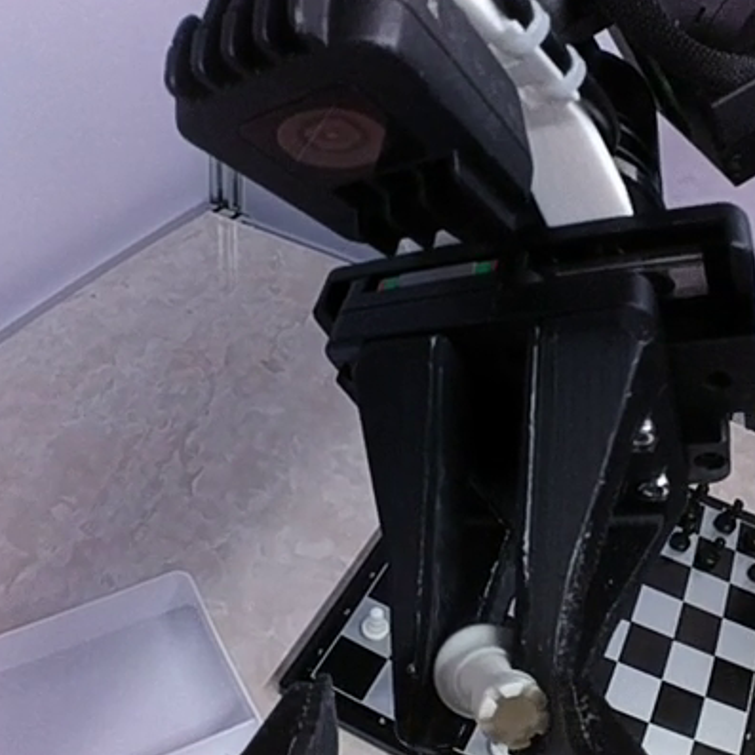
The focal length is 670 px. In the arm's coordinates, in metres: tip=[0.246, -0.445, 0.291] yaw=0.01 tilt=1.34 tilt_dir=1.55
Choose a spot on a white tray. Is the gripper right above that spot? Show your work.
White tray: at (97, 717)
Going straight down, the gripper lands at: (427, 744)
Offset right in the image ≈ -0.160 m
Offset up in the image ≈ 0.083 m
Image right, in the arm's axes = (cos(yaw), sin(yaw)) = (cos(0.01), sin(0.01)) = (1.000, 0.010)
Image up, in the arm's axes = (-sin(yaw), cos(yaw)) = (-0.010, 1.000)
Move = offset right × image right + offset up × image up = -0.160 × (1.000, 0.010) + 0.083 × (-0.010, 1.000) = (-0.161, 0.081) m
New position = tip + move = (0.246, -0.445) + (-0.161, 0.081) = (0.085, -0.364) m
Length of the move = √((-0.161)² + 0.081²) = 0.180 m
Lined up (within 0.02 m)? 0.180 ≥ 0.02, so no
